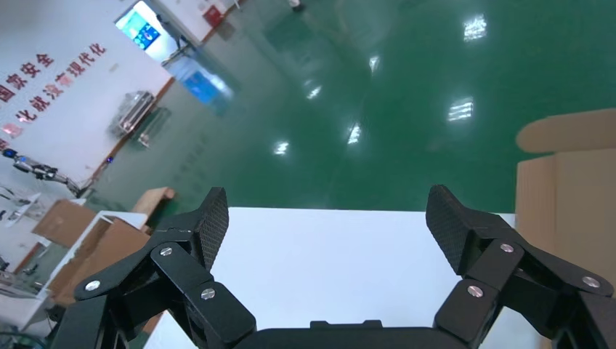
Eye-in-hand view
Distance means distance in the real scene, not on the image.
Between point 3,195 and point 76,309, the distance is 20 feet.
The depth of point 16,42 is 14 feet.
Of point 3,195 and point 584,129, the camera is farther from point 3,195.
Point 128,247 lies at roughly 5 feet from the camera.
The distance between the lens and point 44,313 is 11 feet.
